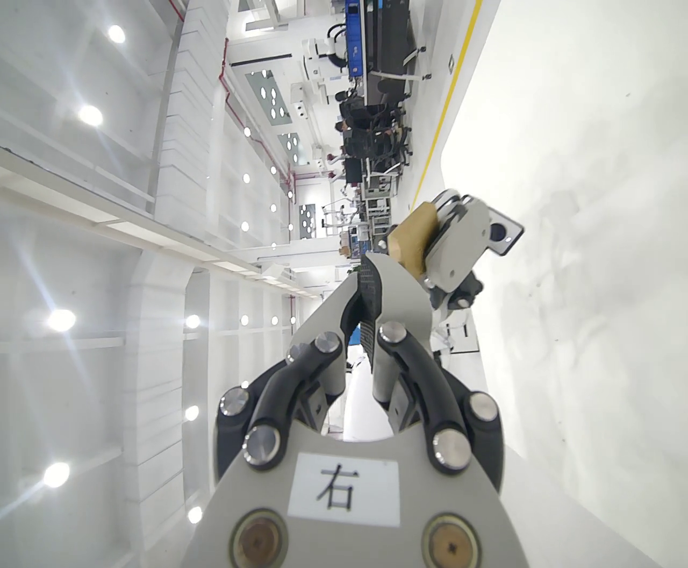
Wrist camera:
Q: Order the spot at pixel (198, 382) and the spot at pixel (499, 53) by distance to the camera: which is closest?
A) the spot at pixel (499, 53)
B) the spot at pixel (198, 382)
A: A) the spot at pixel (499, 53)
Q: I want to know how far the spot at pixel (78, 330) is from the spot at pixel (499, 53).
A) 382 cm
B) 247 cm
A: A) 382 cm
Q: depth of the spot at pixel (175, 296) relative to the spot at pixel (448, 19), how much more
A) 75 cm
B) 146 cm
C) 20 cm
D) 38 cm
A: B) 146 cm
